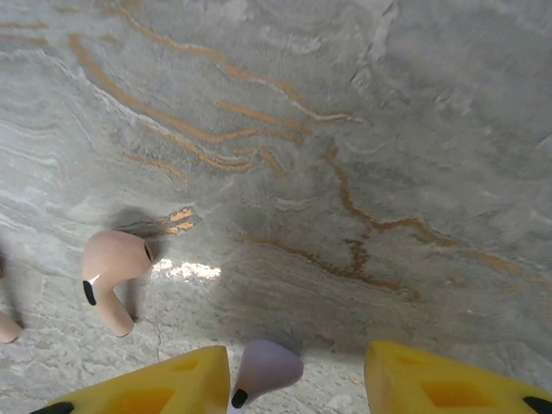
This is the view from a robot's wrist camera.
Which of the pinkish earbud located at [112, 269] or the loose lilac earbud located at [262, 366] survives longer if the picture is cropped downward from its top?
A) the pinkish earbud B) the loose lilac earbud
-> B
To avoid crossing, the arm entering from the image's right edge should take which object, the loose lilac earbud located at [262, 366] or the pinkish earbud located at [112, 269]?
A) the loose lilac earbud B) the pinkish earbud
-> A
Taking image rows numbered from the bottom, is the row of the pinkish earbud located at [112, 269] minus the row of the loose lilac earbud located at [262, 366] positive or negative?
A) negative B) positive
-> B
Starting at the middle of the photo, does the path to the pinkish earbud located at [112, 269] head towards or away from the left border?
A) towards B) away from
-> A
